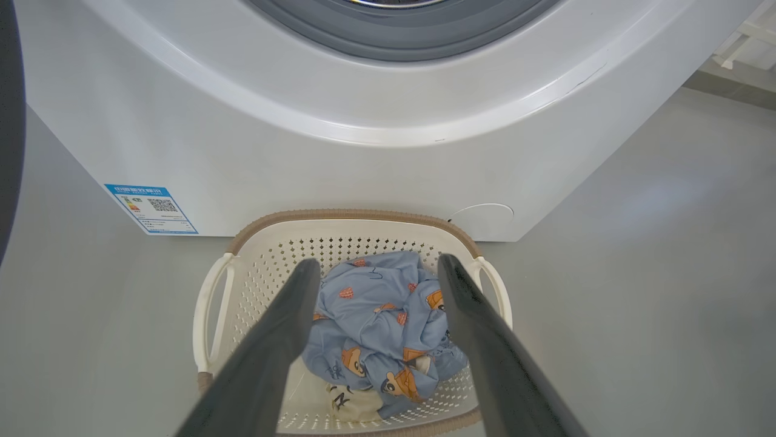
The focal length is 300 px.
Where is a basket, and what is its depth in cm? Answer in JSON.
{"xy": [332, 235], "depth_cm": 36.8}
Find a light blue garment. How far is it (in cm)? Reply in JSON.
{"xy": [378, 326], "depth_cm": 32.2}
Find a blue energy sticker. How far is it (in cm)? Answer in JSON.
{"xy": [149, 204], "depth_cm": 33.9}
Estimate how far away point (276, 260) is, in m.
0.366
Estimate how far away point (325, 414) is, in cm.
31.6
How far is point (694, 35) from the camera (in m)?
0.218
